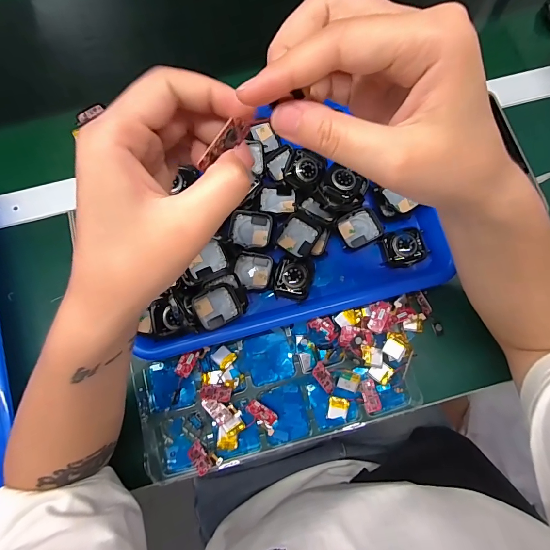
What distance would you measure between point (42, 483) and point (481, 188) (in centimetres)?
33.1

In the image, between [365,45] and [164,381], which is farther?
[164,381]

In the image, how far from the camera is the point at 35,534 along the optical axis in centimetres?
22.1

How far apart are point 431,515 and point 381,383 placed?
0.107 meters

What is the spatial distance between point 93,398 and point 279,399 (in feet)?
0.592

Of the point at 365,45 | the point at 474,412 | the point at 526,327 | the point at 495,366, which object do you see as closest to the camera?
the point at 365,45

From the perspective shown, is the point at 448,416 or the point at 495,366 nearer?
the point at 495,366

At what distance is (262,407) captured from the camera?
32.8 cm

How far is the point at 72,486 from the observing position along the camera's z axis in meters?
0.245

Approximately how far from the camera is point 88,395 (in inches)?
7.86

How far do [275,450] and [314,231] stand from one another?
0.700 feet

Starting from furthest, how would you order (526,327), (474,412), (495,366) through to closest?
1. (474,412)
2. (495,366)
3. (526,327)

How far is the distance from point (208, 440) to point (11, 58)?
173.2 cm

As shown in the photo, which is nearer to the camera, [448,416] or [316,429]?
[316,429]

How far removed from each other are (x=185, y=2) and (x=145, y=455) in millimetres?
580

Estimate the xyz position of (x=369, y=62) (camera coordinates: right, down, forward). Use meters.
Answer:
(0.036, -0.081, 0.132)

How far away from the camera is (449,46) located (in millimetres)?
127

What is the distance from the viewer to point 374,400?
33.3 cm

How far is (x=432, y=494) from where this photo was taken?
28.1cm

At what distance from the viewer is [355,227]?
0.358 m

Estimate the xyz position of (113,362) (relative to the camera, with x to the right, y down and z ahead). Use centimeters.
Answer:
(-9.6, 5.2, 20.6)

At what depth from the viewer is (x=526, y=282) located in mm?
231

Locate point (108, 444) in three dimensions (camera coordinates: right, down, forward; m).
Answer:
(-0.129, 0.131, 0.268)
